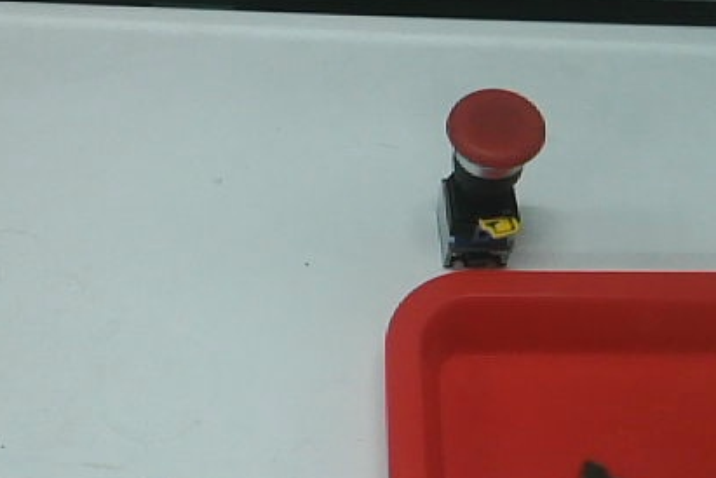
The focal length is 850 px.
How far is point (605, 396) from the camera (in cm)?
35.8
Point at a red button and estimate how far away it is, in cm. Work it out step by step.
Location: (497, 129)
Edges: (446, 129), (544, 129)
Size in the image = 544 - 446 = 98 px
True size ≈ 3.8 cm
Depth = focal length * true size / size in the image = 850 * 3.8 / 98 = 33.0 cm
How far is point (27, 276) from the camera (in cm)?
37.8
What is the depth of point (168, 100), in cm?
43.5
